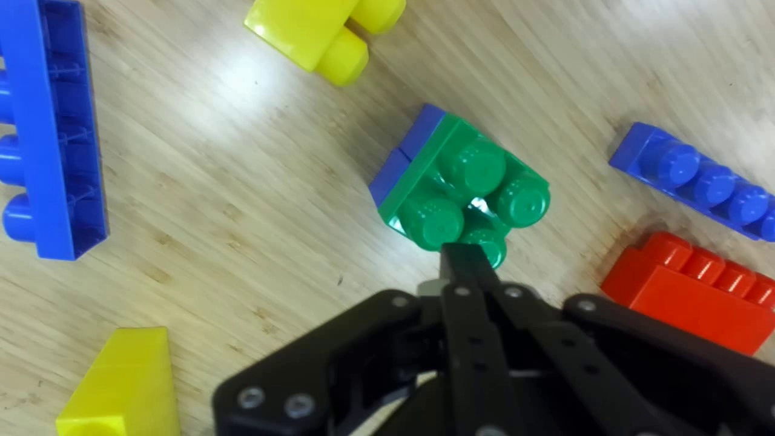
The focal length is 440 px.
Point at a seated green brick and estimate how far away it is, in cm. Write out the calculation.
Position in the image: (469, 194)
Edges: (433, 250), (505, 150)
Size in pixels = √((505 - 433)² + (250 - 150)²) = 123 px
Physical size ≈ 5.6 cm
Depth = focal length × physical size / size in pixels = 440 × 5.6 / 123 = 20.0 cm
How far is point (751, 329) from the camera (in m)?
0.333
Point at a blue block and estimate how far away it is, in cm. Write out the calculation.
Position in the image: (655, 158)
Edges: (689, 205), (713, 161)
Size in pixels = √((713 - 689)² + (205 - 161)²) = 50 px
Physical size ≈ 3.0 cm
Depth = focal length × physical size / size in pixels = 440 × 3.0 / 50 = 26.4 cm
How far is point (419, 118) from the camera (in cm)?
25.9
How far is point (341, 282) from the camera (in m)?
0.303
